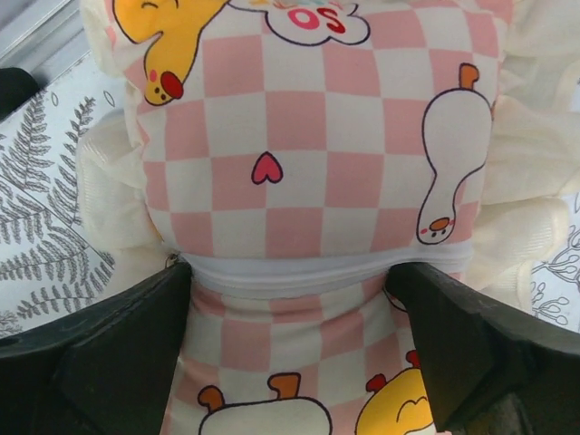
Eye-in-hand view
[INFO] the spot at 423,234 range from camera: 4.9 inches
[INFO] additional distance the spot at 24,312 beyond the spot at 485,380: 4.1 inches
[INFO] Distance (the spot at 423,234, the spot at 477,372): 2.0 inches
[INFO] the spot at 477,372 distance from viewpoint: 3.3 inches
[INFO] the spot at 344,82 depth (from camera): 4.3 inches
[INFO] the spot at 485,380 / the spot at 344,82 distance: 3.2 inches
